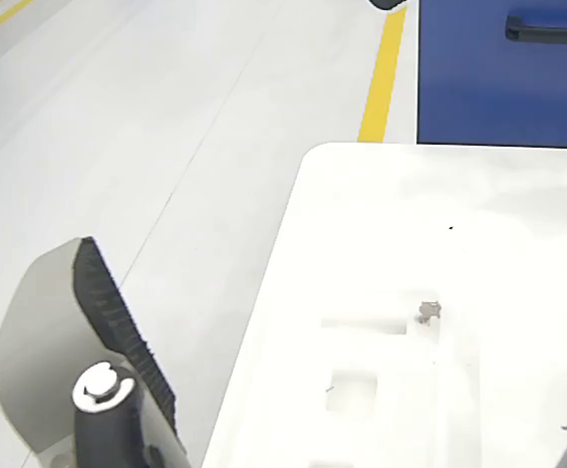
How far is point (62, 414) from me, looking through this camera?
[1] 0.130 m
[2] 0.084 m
2
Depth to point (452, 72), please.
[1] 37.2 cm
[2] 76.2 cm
2
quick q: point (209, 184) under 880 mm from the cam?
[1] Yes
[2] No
2
